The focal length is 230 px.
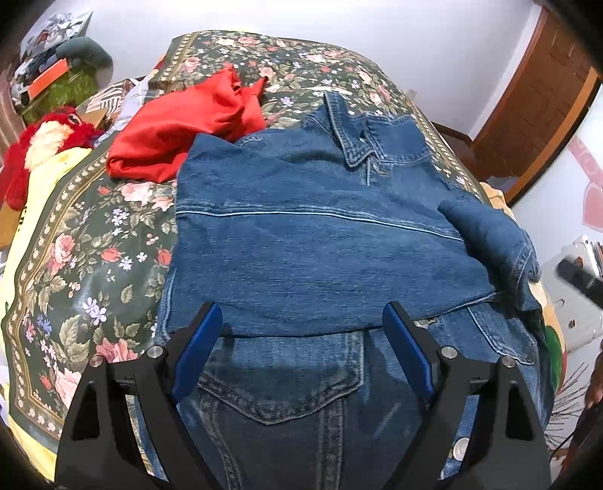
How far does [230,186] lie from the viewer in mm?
217

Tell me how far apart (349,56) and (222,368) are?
0.76 m

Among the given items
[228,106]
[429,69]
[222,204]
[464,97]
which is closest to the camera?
[222,204]

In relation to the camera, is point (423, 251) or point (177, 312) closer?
point (177, 312)

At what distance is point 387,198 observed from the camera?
0.25 metres

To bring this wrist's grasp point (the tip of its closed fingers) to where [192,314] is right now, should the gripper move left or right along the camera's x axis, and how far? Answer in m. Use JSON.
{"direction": "left", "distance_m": 0.079}

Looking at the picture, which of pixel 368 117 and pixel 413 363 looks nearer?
pixel 413 363

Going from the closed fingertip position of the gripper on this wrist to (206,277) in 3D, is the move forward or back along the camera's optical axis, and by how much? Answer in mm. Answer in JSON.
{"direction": "forward", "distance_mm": 33}

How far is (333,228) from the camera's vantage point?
0.20m

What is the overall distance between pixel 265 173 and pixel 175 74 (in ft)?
1.37

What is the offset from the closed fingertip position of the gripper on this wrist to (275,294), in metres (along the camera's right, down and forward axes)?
(-0.018, 0.001, 0.026)

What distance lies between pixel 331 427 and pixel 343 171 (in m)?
0.25

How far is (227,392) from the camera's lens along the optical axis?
0.11 m

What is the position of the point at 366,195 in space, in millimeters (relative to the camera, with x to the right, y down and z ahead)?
(69, -52, 242)

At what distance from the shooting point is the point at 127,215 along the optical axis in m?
0.22

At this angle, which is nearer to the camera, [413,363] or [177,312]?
[413,363]

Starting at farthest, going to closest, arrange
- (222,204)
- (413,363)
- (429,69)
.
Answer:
(429,69) > (222,204) > (413,363)

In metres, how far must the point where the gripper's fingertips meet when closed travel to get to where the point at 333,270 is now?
0.05

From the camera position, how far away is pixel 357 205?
227 mm

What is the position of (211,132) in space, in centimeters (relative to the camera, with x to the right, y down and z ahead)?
(-11.5, -14.1, 25.4)

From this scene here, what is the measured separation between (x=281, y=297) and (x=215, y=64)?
1.795 ft

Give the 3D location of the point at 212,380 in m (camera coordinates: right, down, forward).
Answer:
(-0.057, 0.086, 0.119)

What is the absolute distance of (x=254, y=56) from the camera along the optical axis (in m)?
0.44

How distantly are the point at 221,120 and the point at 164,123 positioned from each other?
8.0 cm

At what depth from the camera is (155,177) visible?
26.8cm

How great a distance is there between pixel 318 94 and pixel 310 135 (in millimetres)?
158

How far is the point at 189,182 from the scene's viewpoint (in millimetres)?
204
